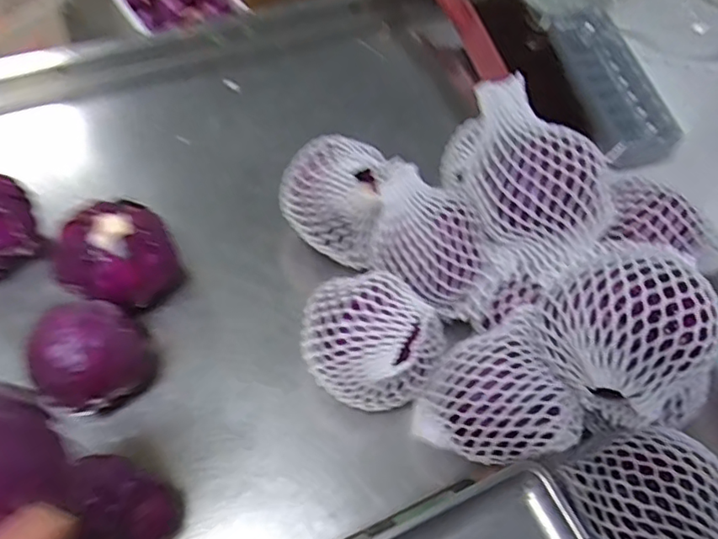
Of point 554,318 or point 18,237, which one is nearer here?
point 554,318

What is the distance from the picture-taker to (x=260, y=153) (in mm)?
730

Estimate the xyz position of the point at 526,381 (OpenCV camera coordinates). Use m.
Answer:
(0.136, 0.091, 0.466)

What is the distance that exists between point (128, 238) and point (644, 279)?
1.445 ft

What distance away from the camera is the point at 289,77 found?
2.694 ft

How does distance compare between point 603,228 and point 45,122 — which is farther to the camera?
point 45,122

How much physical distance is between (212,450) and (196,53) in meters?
0.545

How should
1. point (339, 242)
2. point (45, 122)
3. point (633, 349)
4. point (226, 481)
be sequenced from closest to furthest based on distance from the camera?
point (633, 349) → point (226, 481) → point (339, 242) → point (45, 122)

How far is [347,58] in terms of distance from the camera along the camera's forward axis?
856 millimetres

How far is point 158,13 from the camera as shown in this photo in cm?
181.8

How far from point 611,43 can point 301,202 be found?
58.8cm

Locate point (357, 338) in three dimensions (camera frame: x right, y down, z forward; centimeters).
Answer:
(-0.2, 5.8, 47.6)

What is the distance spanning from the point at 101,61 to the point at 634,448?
2.523 feet

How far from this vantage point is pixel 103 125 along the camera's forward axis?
70.9 centimetres

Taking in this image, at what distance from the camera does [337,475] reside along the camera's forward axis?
52.2 centimetres

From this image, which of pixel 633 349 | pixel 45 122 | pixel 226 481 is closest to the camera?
pixel 633 349

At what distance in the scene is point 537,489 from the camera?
42.5 centimetres

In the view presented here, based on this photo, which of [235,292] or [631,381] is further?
[235,292]

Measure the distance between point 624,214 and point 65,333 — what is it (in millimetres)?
551

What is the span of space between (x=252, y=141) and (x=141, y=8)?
1390 millimetres

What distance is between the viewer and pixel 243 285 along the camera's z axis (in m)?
0.614

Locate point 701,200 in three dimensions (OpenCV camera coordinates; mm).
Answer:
(551, -112, 934)

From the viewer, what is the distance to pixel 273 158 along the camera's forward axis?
72.6 centimetres
